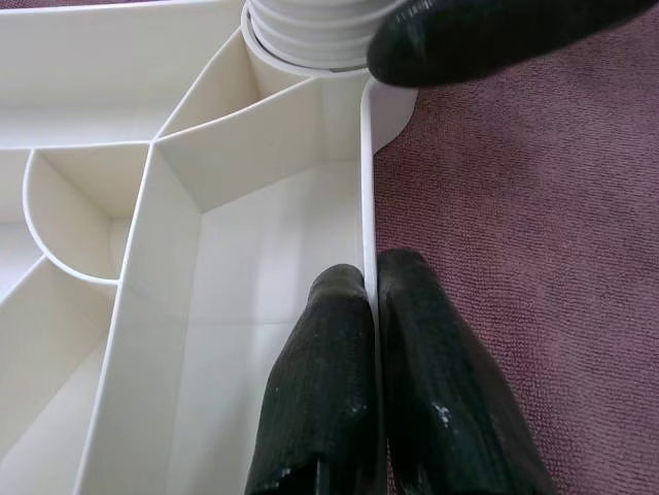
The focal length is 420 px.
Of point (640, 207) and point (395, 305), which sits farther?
point (640, 207)

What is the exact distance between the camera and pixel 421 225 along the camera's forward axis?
158 mm

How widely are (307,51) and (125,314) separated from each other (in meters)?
0.10

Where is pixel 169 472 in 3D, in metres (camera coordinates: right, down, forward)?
(-0.050, 0.068, 0.125)

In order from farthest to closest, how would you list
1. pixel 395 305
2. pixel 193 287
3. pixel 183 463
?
pixel 193 287, pixel 183 463, pixel 395 305

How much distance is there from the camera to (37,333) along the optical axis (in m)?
0.14

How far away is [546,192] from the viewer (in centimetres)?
15.9

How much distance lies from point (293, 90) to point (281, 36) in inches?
0.67

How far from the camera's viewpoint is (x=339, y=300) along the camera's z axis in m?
0.07

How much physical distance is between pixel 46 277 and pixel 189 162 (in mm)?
61

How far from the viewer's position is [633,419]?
0.12 metres

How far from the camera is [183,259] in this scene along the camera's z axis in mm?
154

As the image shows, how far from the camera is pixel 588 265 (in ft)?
0.47

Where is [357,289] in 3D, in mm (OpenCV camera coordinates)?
(4, 8, 79)

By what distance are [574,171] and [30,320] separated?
0.20m

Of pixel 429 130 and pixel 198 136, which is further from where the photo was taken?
pixel 429 130

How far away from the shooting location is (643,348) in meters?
0.13

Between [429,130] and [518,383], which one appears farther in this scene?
[429,130]

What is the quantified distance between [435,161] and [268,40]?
0.08m

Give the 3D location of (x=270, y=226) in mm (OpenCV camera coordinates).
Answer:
(-26, -9, 165)

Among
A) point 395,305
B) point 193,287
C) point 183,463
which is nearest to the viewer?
point 395,305

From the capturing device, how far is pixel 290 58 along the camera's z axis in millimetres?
140

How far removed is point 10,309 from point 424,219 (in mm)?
143
